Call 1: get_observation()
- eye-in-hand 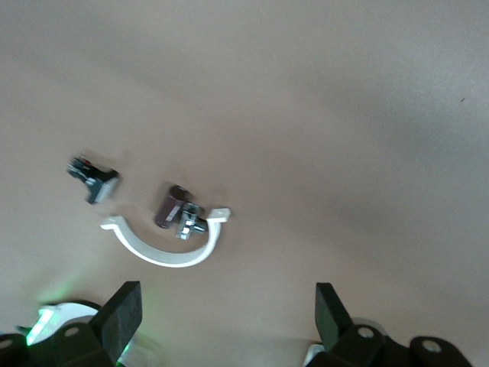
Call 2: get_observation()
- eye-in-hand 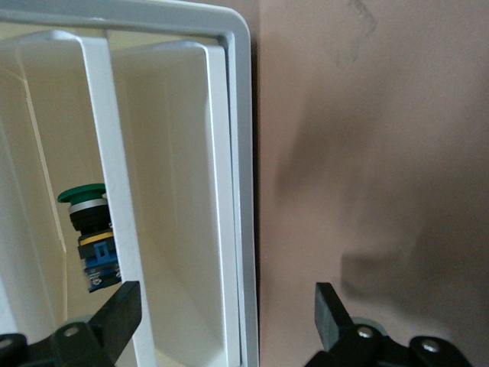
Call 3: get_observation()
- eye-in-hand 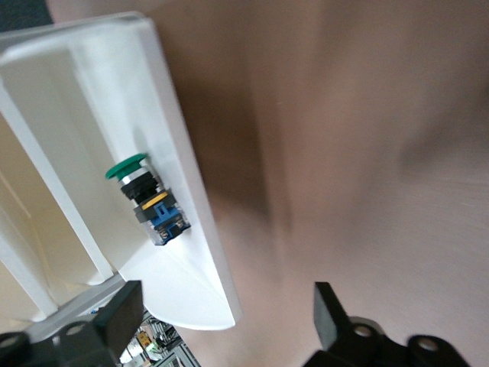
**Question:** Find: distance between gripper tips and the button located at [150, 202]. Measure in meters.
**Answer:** 0.127 m

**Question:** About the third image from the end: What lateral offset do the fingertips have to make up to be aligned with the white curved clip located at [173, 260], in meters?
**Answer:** 0.109 m to the left

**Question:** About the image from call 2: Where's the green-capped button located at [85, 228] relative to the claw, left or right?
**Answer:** Left

